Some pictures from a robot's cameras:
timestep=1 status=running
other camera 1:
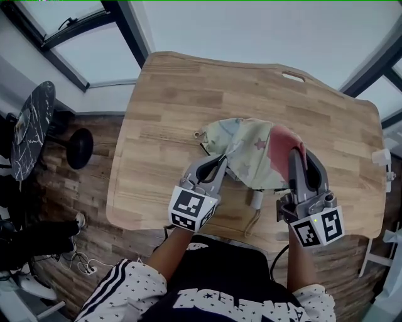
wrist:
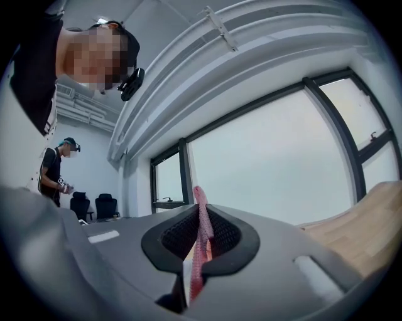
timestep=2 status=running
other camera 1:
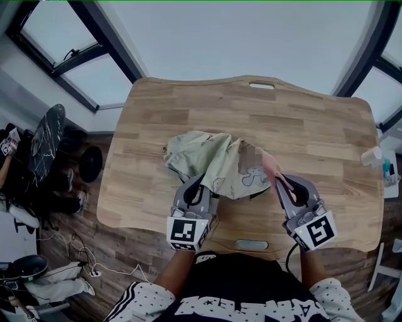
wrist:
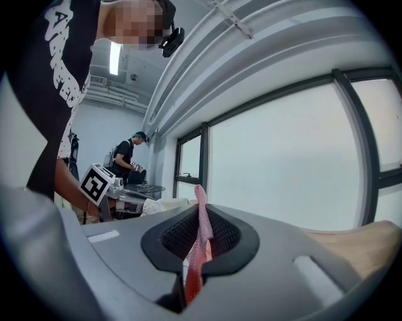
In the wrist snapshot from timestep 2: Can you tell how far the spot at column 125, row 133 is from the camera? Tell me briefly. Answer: Depth: 2168 mm.
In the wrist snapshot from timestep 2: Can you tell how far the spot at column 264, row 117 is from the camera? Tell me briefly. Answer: Looks like 796 mm.
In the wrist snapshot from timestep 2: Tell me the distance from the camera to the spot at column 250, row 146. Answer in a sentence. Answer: I'd estimate 894 mm.
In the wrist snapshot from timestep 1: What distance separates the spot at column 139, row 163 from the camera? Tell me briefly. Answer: About 1545 mm from the camera.
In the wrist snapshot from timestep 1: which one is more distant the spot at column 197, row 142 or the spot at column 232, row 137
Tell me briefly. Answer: The spot at column 197, row 142, I'd say.
